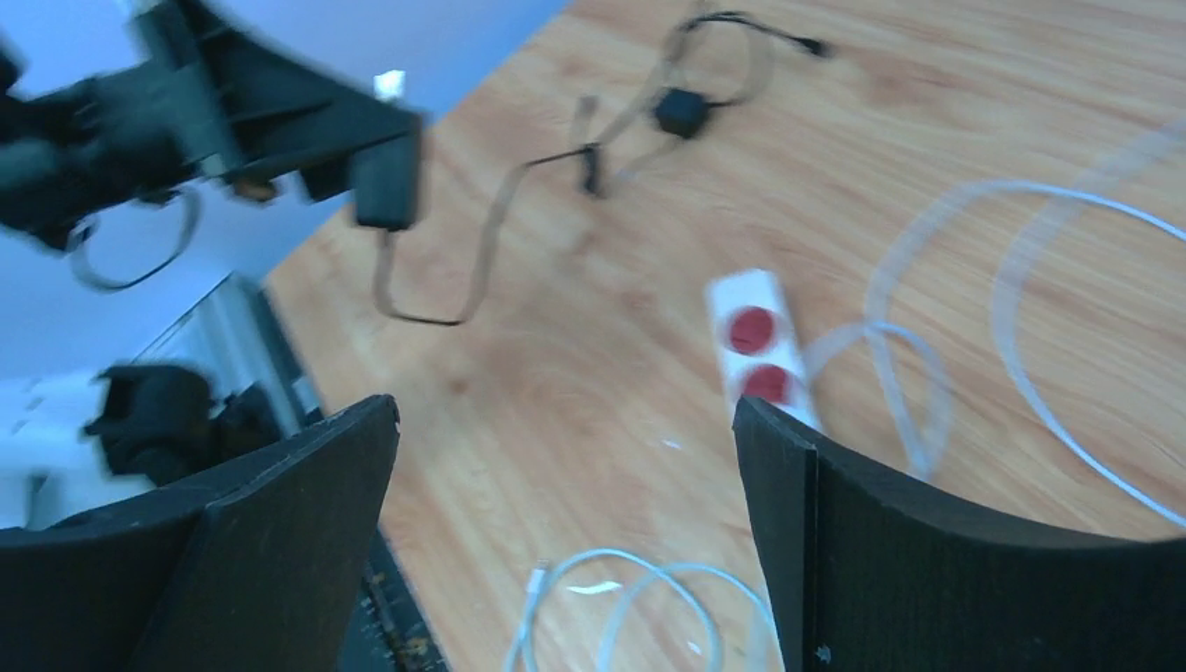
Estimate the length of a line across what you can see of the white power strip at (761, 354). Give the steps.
True span ≈ 5.0 cm
Opposite edges: (720, 366), (797, 345)
Span in pixels = √((797 − 720)² + (366 − 345)²) = 80 px
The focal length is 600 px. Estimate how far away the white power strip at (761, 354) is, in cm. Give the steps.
Distance = focal length × true span / span in pixels = 600 × 5.0 / 80 = 37.5 cm
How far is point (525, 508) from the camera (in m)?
0.436
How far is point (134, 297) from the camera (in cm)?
70.1
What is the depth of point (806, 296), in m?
0.431
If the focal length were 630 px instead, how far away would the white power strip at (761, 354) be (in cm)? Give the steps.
Distance = focal length × true span / span in pixels = 630 × 5.0 / 80 = 39.4 cm
